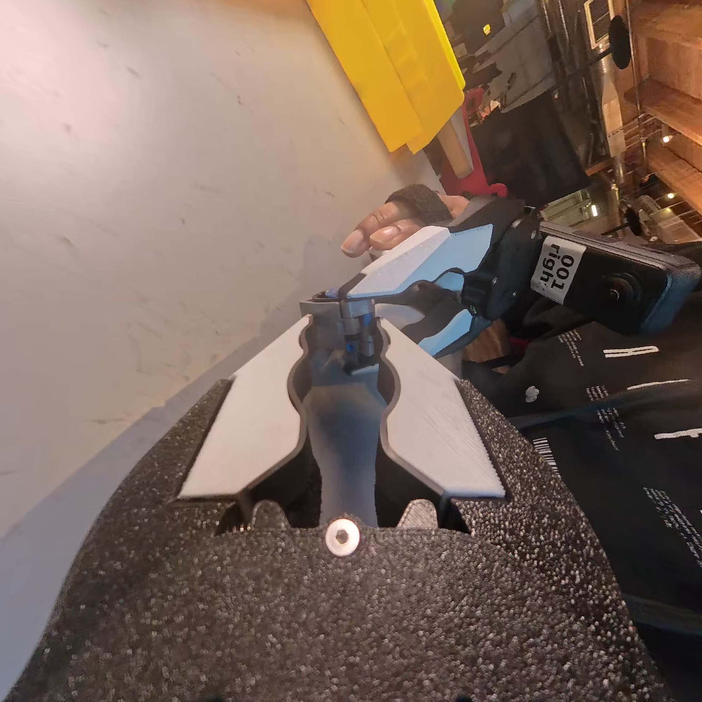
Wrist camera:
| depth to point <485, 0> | 132.1 inches. |
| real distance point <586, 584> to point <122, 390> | 5.0 inches. |
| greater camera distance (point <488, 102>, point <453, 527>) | Point <488, 102>. |
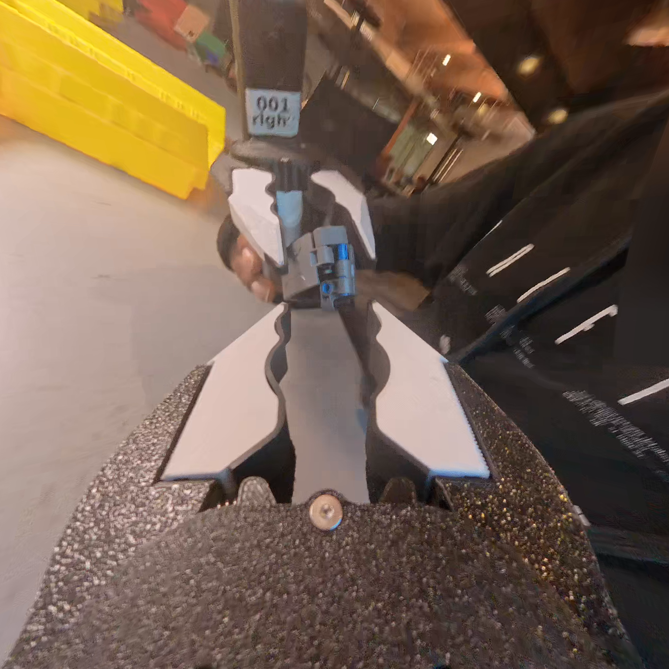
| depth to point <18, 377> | 5.8 inches. |
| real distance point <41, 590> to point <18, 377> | 4.1 inches. |
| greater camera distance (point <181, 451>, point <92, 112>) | Point <92, 112>. |
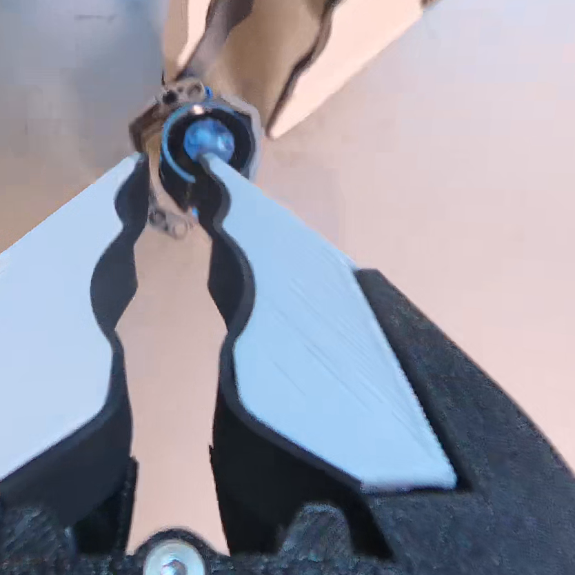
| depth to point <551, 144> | 9.5 inches. |
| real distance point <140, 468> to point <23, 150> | 4.8 inches. |
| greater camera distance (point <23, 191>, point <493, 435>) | Point <23, 191>. |
